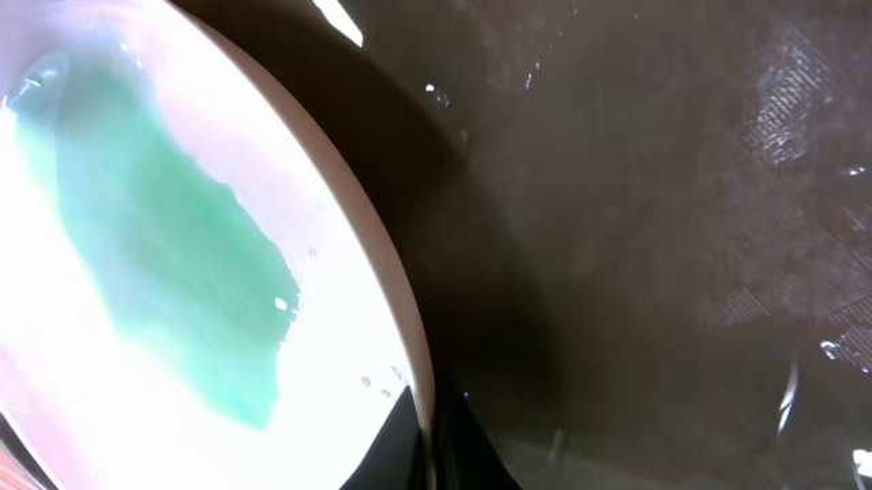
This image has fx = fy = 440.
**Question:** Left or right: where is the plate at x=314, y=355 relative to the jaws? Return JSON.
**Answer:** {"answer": "left"}

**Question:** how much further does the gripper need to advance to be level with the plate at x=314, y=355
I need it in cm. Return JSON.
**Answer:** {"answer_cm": 1.8}

